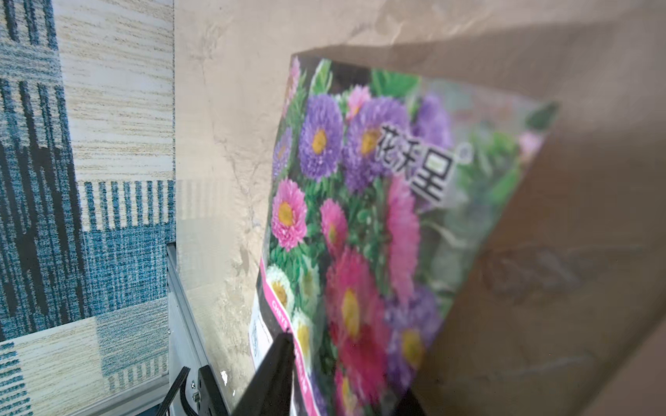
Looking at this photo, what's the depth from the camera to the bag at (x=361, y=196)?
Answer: ~7.6 centimeters
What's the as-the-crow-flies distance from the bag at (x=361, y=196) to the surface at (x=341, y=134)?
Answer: ~2.3 centimeters
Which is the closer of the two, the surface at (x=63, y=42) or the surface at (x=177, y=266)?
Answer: the surface at (x=63, y=42)
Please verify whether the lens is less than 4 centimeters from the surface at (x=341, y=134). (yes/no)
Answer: no
